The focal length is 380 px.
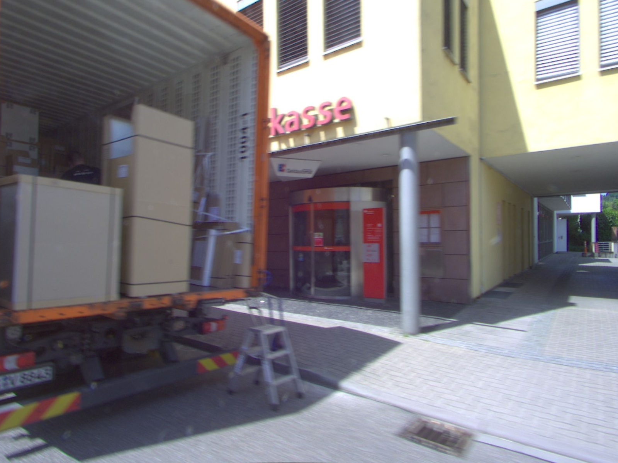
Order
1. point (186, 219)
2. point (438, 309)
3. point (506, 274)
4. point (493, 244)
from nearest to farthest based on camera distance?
point (186, 219), point (438, 309), point (493, 244), point (506, 274)

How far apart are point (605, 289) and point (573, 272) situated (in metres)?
6.16

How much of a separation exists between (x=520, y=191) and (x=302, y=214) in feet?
27.6

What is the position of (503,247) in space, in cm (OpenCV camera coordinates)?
(559, 45, 1127)

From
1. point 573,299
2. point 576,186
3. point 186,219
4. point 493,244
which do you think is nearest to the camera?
point 186,219

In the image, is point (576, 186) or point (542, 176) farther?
point (576, 186)

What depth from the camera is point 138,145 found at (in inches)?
126

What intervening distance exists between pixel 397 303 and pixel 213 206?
5.11m

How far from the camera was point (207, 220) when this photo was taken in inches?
192

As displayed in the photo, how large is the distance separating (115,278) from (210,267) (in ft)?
4.64

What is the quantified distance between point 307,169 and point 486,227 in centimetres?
449

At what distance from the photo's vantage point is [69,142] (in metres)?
7.58

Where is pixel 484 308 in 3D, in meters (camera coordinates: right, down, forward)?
(3.55, 1.49, 7.86)

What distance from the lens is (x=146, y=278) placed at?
3.25 metres

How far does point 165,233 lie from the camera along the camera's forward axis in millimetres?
3426

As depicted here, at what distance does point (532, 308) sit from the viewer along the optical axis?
312 inches

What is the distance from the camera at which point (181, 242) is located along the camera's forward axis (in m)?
3.55

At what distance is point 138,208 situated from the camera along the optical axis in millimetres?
3193

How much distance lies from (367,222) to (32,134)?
660 centimetres

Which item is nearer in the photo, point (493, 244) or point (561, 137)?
point (561, 137)

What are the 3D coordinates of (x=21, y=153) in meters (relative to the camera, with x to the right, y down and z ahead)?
(-4.49, -1.17, 5.69)

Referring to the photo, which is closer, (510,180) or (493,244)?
(493,244)

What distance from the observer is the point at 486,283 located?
30.1 feet
